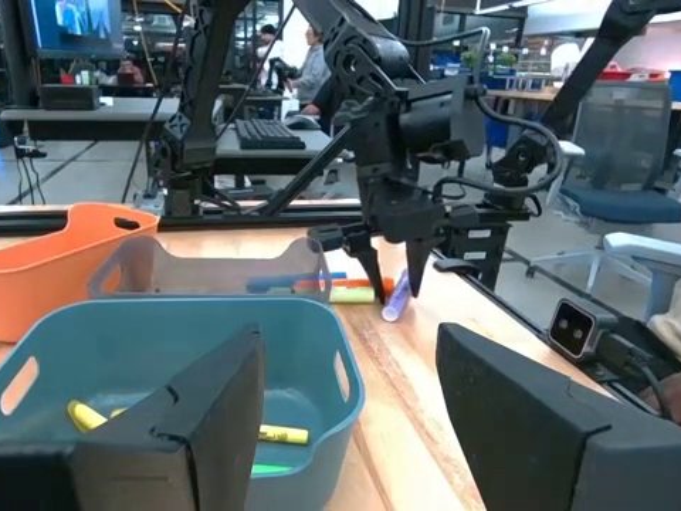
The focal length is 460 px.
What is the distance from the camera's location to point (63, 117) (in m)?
0.97

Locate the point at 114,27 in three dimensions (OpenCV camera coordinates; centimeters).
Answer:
(-62.4, -62.8, 121.8)

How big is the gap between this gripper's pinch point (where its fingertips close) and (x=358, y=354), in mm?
325

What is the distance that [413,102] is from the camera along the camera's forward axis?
0.44m

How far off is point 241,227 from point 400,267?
27.9cm

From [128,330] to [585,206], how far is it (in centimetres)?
237.5

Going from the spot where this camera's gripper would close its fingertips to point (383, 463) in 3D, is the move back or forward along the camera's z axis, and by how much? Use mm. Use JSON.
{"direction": "forward", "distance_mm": 198}

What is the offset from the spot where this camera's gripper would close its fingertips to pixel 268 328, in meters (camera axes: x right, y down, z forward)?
(-0.056, 0.035, 0.236)

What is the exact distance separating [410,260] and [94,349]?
0.33 meters

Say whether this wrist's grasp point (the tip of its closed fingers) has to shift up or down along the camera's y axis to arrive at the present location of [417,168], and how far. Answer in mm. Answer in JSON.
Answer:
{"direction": "up", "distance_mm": 106}

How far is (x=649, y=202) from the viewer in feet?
7.55

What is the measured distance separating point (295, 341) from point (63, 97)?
0.96 m

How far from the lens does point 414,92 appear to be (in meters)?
0.44

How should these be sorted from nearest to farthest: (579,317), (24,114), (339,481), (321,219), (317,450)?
1. (317,450)
2. (339,481)
3. (579,317)
4. (321,219)
5. (24,114)

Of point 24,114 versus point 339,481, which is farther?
point 24,114

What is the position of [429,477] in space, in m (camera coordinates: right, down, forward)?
(0.057, 0.144, 0.300)

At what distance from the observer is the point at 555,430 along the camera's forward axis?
2.59 inches

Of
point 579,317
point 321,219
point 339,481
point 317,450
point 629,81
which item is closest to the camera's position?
point 317,450

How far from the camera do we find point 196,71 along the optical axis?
613 millimetres

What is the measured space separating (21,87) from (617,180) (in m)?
2.71

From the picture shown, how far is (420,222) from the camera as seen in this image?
1.520 ft

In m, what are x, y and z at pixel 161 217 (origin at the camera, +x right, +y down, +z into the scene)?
(-0.288, -0.060, 0.716)

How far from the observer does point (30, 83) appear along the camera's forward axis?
980 mm

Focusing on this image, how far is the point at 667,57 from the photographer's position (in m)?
3.53

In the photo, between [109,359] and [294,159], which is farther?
[294,159]

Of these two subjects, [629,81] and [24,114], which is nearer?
[24,114]

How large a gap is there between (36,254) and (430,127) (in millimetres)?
444
